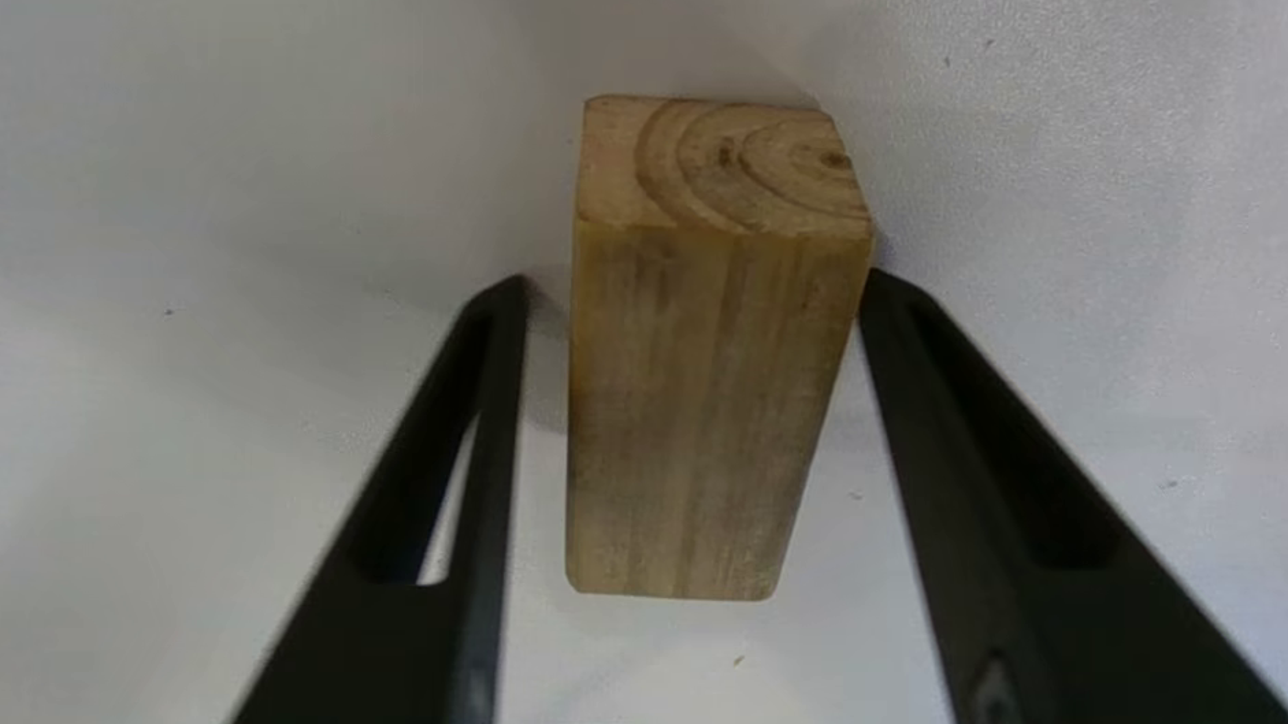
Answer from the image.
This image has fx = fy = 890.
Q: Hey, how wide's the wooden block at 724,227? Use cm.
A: 3.1 centimetres
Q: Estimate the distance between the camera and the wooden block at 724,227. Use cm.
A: 9.1 centimetres
